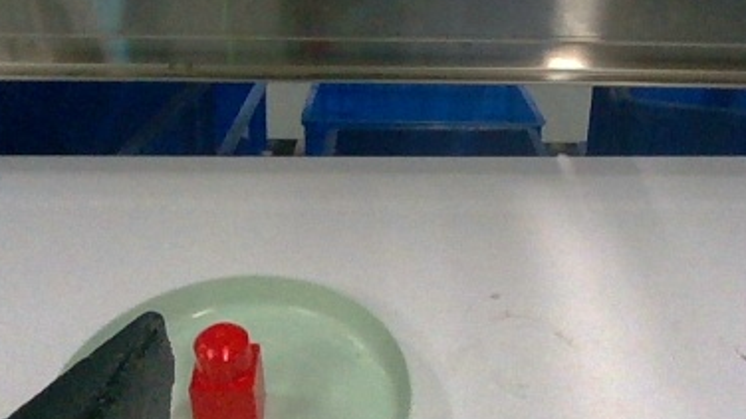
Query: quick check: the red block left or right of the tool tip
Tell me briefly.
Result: Confirmed: left.
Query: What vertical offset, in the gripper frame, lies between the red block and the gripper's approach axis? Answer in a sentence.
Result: The red block is 20.9 cm down.
